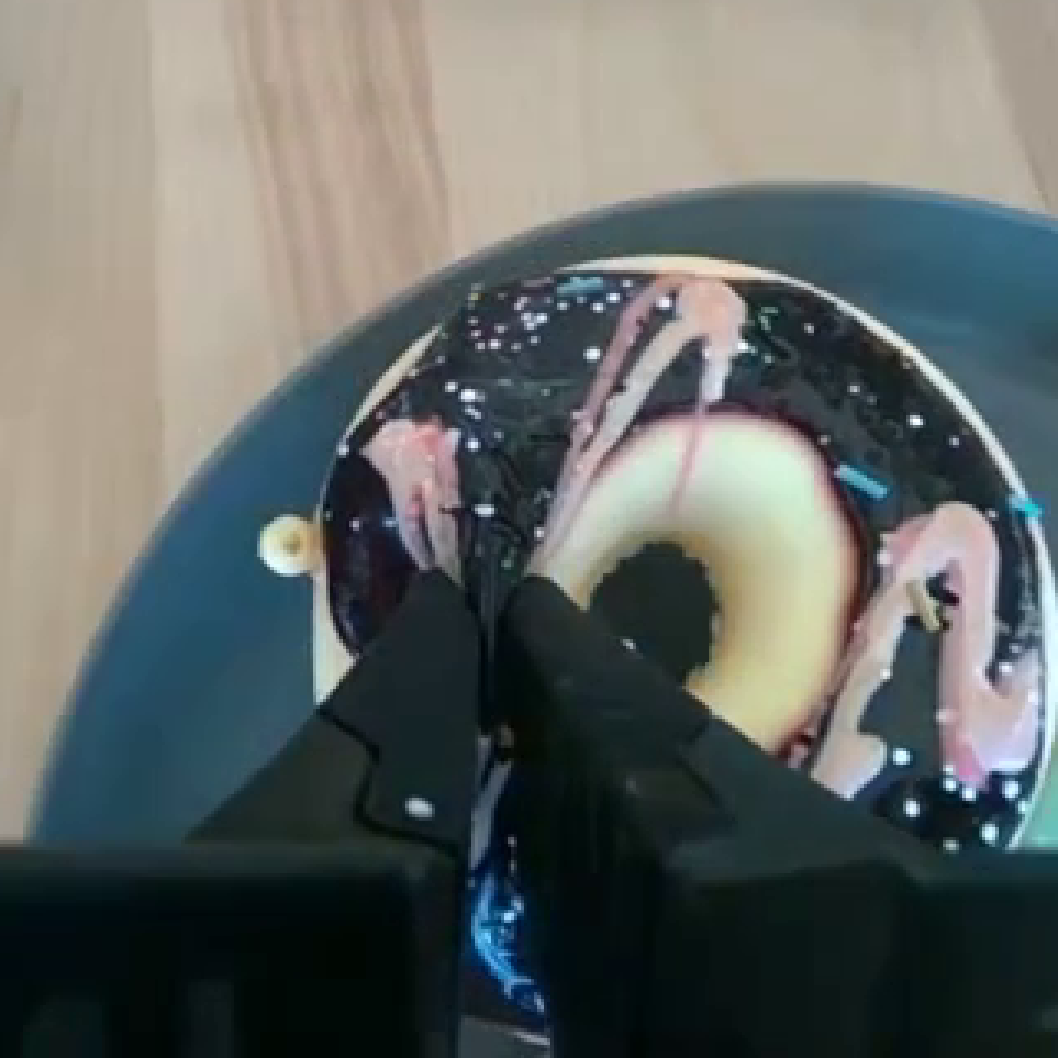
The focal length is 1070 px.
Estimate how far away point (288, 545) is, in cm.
12.8
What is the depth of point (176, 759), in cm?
13.0
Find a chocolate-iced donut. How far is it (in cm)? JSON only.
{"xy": [706, 598], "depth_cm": 11.0}
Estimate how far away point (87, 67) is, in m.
0.177
